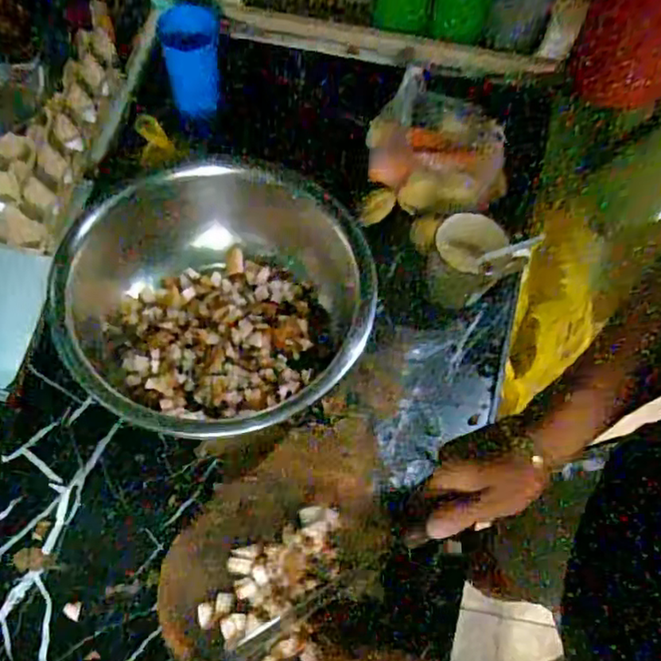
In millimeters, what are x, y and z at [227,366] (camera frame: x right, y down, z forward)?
(-118, 43, 721)

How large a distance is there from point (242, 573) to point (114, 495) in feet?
0.599

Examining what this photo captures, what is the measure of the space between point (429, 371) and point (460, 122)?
34.6cm

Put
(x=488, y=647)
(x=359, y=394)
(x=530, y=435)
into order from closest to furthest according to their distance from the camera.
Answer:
1. (x=530, y=435)
2. (x=359, y=394)
3. (x=488, y=647)

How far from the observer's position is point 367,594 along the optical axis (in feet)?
1.979

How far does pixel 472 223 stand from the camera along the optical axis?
82.3cm

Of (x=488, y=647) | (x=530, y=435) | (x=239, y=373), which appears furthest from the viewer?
(x=488, y=647)

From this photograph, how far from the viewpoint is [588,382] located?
1.721 feet

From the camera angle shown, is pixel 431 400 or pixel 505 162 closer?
pixel 431 400

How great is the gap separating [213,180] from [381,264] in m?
0.242

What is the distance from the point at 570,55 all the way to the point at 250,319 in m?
0.530

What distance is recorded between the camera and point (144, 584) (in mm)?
652

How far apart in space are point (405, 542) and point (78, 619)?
35.8 centimetres

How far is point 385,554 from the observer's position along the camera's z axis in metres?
0.621

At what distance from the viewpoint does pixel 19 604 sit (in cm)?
61.9

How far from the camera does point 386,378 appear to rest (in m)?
0.807

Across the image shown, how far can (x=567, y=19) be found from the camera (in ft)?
2.933

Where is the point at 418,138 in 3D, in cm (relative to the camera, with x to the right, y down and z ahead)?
(11.5, -24.9, 92.3)

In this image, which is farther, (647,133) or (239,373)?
(647,133)

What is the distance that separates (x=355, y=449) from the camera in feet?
2.467

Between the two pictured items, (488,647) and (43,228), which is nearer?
(43,228)

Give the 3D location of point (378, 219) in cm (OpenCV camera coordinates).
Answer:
(6.1, -14.1, 90.1)

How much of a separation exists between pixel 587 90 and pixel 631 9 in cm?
9.0
